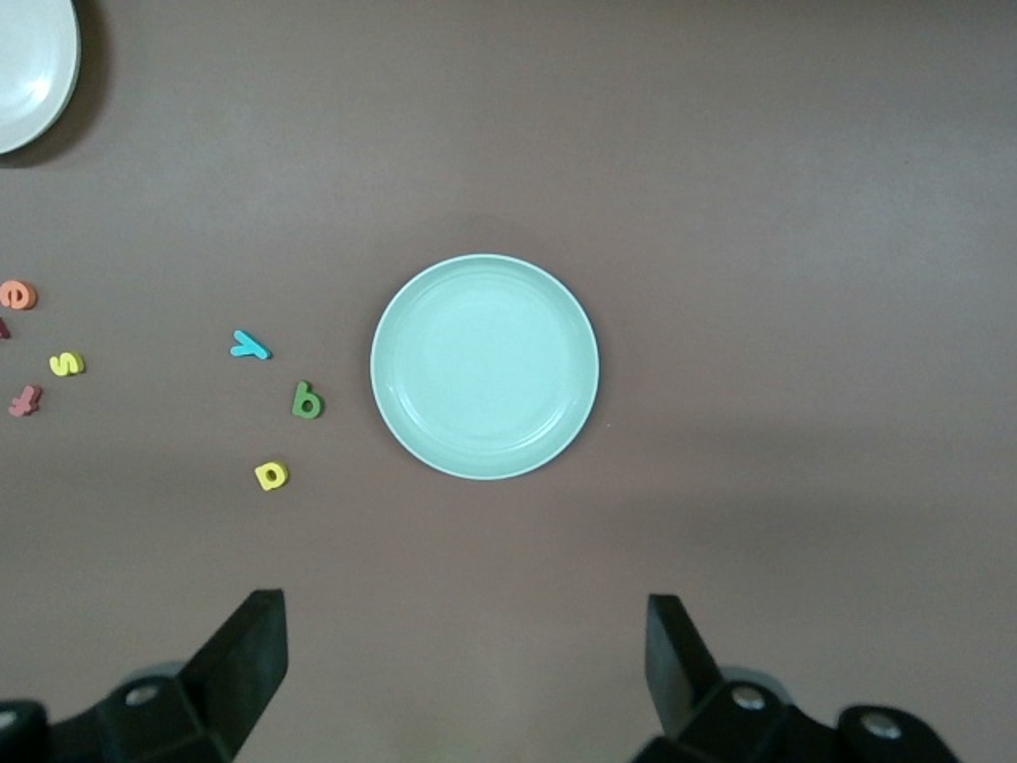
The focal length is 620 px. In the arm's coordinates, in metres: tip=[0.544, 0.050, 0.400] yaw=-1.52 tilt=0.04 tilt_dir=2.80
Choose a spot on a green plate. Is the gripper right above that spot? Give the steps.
Green plate: pixel (485, 366)
Spot straight below the gripper: (502, 383)
Error right in the image: about -0.015 m
Error up in the image: about 0.016 m
Image right, in the arm's axes = (cos(yaw), sin(yaw)) = (cos(-1.52), sin(-1.52)) = (0.051, -0.999)
Image up, in the arm's axes = (-sin(yaw), cos(yaw)) = (0.999, 0.051)
Move = error right * image right + error up * image up = -0.015 * (0.051, -0.999) + 0.016 * (0.999, 0.051) = (0.015, 0.016) m
Goal = tip + move = (0.544, 0.050) + (0.015, 0.016) = (0.559, 0.066) m
Length of the move = sqrt(0.015^2 + 0.016^2) = 0.022 m
Lined up (within 0.02 m)? 0.022 >= 0.02, so no
